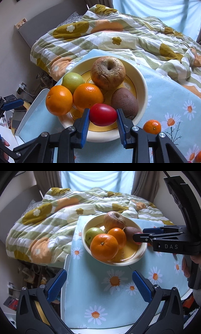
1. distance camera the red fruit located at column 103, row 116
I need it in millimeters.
Around 103 millimetres.
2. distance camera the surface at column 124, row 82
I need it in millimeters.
Around 213 millimetres.
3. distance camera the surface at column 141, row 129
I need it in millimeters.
Around 71 millimetres.
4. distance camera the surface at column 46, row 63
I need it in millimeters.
Around 693 millimetres.
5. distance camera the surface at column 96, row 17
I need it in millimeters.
Around 773 millimetres.
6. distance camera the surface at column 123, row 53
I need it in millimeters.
Around 537 millimetres.
